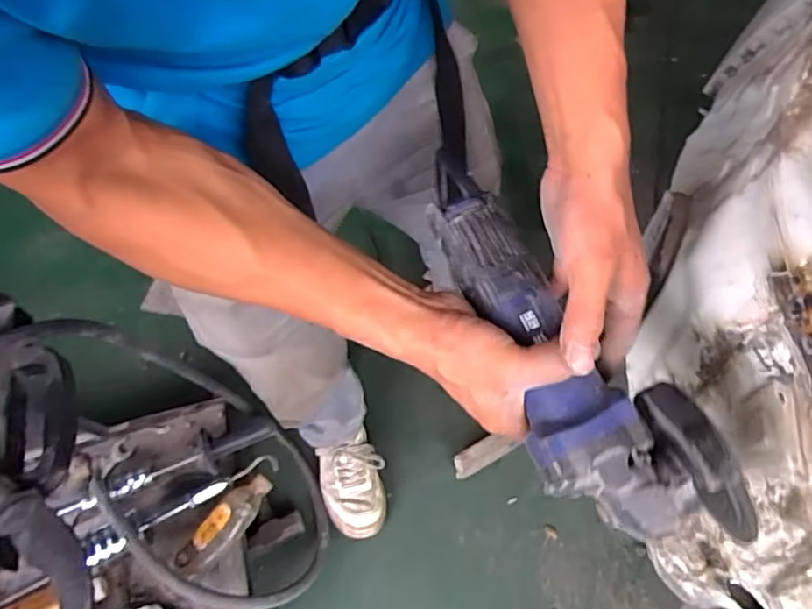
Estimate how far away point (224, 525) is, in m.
0.930
